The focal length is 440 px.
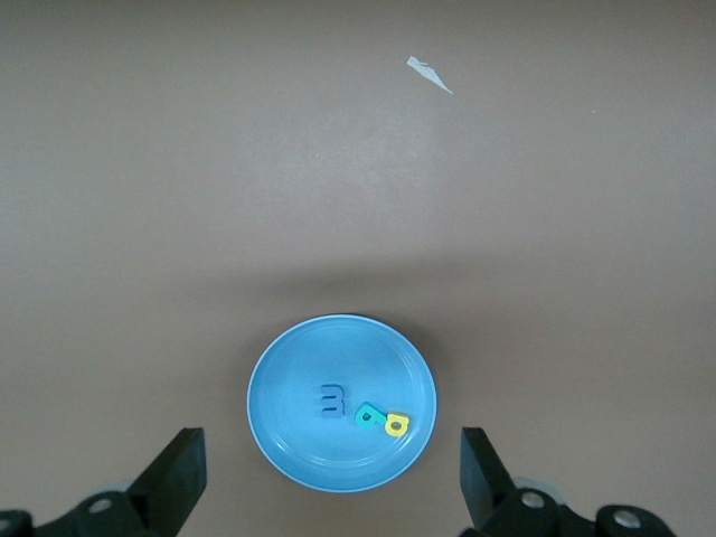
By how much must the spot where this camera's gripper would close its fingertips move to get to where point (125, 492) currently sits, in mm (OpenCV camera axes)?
(-52, -5, -51)

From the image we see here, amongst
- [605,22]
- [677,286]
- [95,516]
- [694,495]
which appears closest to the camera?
[95,516]

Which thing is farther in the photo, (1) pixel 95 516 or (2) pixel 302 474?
(2) pixel 302 474

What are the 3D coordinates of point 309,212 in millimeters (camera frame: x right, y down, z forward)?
(-53, -63, 446)

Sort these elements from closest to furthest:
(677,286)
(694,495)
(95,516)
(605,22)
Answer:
(95,516), (605,22), (677,286), (694,495)

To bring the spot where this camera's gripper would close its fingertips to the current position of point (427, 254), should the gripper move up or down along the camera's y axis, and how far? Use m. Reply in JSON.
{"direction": "up", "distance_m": 0.082}

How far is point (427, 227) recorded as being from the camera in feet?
1.471

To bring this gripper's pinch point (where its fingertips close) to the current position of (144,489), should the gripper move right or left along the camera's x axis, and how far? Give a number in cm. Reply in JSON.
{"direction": "left", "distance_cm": 4.7}

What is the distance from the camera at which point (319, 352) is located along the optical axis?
46.2 centimetres

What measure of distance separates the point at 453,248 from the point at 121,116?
14.25 inches

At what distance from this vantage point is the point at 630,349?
468 mm

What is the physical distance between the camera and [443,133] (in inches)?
17.10

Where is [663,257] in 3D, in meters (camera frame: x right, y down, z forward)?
(0.319, -0.016, 0.453)

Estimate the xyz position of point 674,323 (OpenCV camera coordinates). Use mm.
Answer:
(338, 55, 464)

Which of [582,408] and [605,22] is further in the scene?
[582,408]

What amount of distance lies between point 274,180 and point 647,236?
0.392 meters

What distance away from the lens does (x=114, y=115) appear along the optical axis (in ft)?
1.413

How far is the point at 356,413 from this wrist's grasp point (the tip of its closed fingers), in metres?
0.315

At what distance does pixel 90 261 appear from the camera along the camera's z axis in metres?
0.452

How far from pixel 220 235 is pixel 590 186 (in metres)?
0.384

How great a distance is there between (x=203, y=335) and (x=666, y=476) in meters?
0.544

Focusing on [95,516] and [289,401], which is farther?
[289,401]

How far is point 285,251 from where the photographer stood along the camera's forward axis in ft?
1.481

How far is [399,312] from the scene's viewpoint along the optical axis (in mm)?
461

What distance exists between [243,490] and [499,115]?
19.40 inches

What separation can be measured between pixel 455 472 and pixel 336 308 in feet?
0.765

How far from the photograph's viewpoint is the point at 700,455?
486mm
